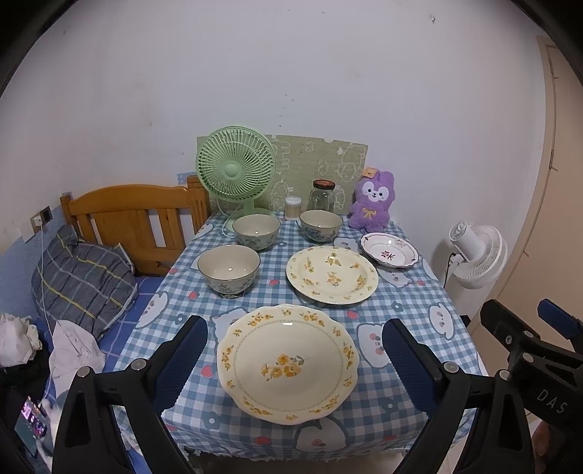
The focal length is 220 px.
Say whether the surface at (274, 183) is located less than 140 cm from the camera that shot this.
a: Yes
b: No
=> a: Yes
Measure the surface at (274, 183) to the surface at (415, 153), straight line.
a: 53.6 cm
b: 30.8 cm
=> a: 53.6 cm
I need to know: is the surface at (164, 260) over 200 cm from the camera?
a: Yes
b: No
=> b: No
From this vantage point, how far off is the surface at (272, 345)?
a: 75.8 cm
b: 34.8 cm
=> b: 34.8 cm
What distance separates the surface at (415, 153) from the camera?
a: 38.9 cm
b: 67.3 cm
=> b: 67.3 cm
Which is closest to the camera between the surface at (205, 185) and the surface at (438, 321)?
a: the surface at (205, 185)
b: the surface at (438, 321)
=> b: the surface at (438, 321)
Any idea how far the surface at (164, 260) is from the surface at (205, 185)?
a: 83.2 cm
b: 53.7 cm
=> b: 53.7 cm
